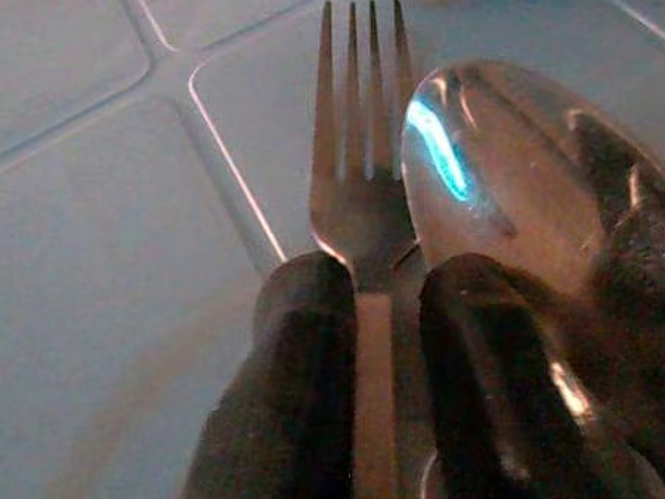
Operator: The spot at (318, 411) vs the steel fork at (359, 185), which is nearer the lens?
(A) the spot at (318, 411) (B) the steel fork at (359, 185)
Robot: (A) the spot at (318, 411)
Operator: what's the real distance the steel fork at (359, 185) to the spoon at (548, 198)
(A) 1.5 in (B) 3.9 in (C) 2.4 in
Robot: (A) 1.5 in
Operator: I'm checking: the spot at (376, 160) further than 4 in from the camera?
(A) Yes (B) No
Robot: (A) Yes
Operator: What's the 3D distance the spot at (376, 160) to the spot at (28, 197)?
(A) 5.7 in (B) 3.1 in (C) 1.6 in
Robot: (B) 3.1 in
Operator: Where along the depth axis is the spot at (219, 449), counting from the camera?
(A) 1.3 in (B) 2.4 in (C) 0.7 in
Robot: (B) 2.4 in
Operator: From this vantage point, how far off is the spoon at (548, 198)?
(A) 4.0 in (B) 19.3 in (C) 42.3 in (D) 8.8 in
Robot: (A) 4.0 in
Operator: How far from the camera would you say the spot at (300, 31) is?
(A) 2.9 in (B) 11.9 in (C) 5.9 in
Robot: (C) 5.9 in
